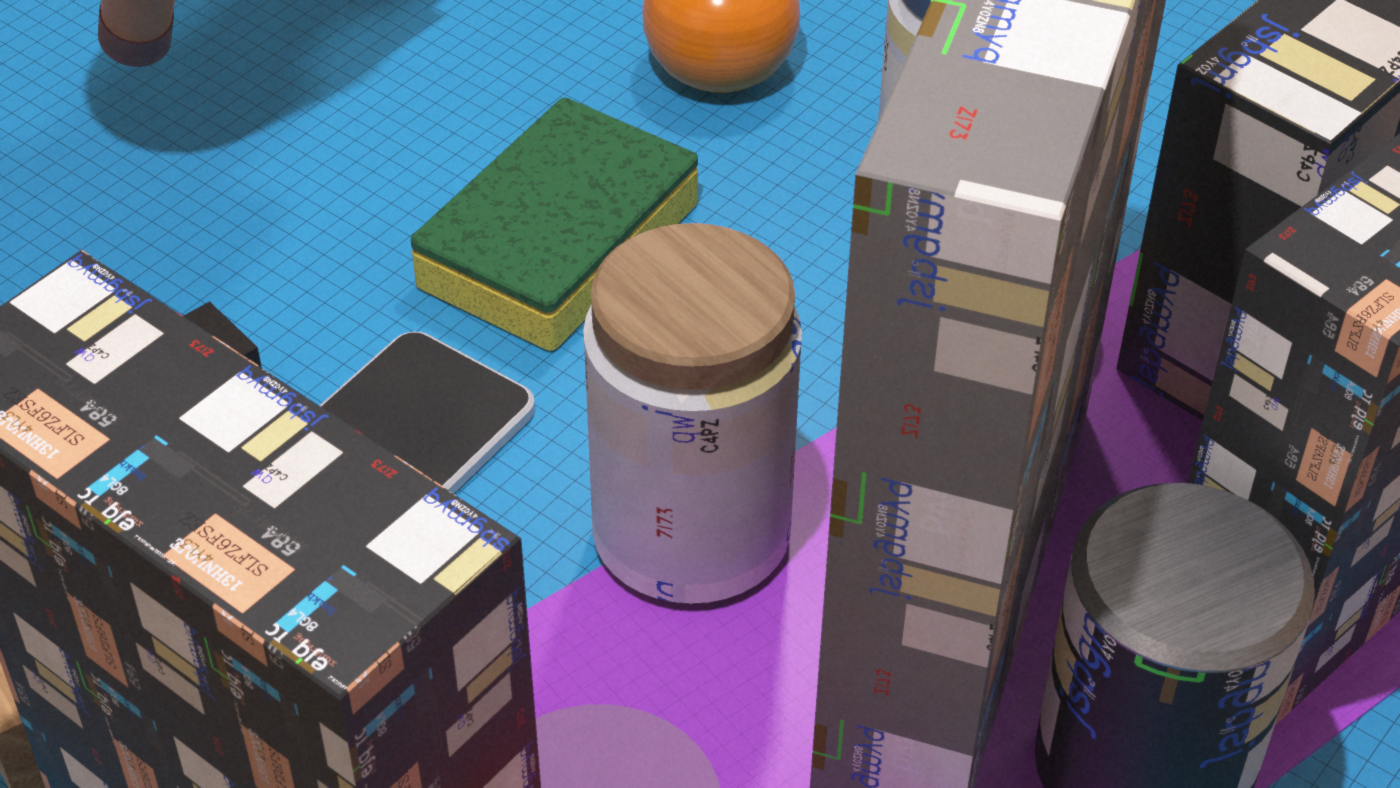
From the look of it, the jar at pixel <692, 411> is 0.744m from the camera.
Relative to the camera, the sponge at pixel <551, 220> sits at a depth of 0.926m.
Between the can at pixel <1172, 642> and the box at pixel <1250, 167>, the one closer to the camera is the can.
Between the sponge at pixel <551, 220> and the can at pixel <1172, 642>, the distance is 0.351m.
The range from the camera to point <86, 31> is 1.054m.
